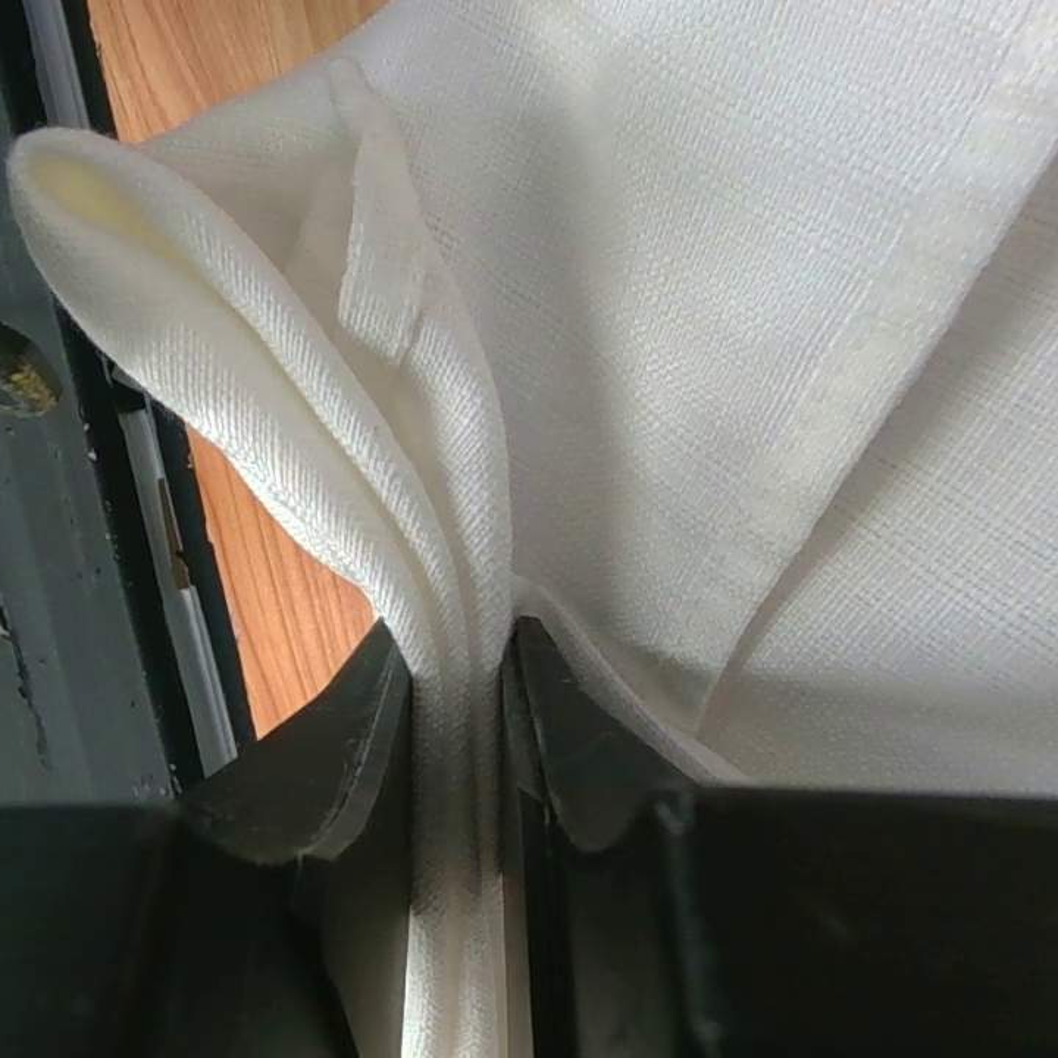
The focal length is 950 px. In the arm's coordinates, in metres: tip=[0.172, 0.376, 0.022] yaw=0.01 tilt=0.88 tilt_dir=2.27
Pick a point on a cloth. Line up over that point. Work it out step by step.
Cloth: at (911, 284)
Going straight down, the gripper lands at: (495, 616)
Gap right in the image ≈ 0.061 m
Gap up in the image ≈ 0.053 m
Image right, in the arm's axes = (cos(yaw), sin(yaw)) = (cos(0.01), sin(0.01)) = (1.000, 0.010)
Image up, in the arm's axes = (-sin(yaw), cos(yaw)) = (-0.010, 1.000)
Move = gap right × image right + gap up × image up = 0.061 × (1.000, 0.010) + 0.053 × (-0.010, 1.000) = (0.060, 0.054) m
Target = tip + move = (0.172, 0.376) + (0.060, 0.054) = (0.232, 0.430) m
Length of the move = √(0.060² + 0.054²) = 0.081 m
Lined up already (within 0.02 m)? 0.081 ≥ 0.02, so no
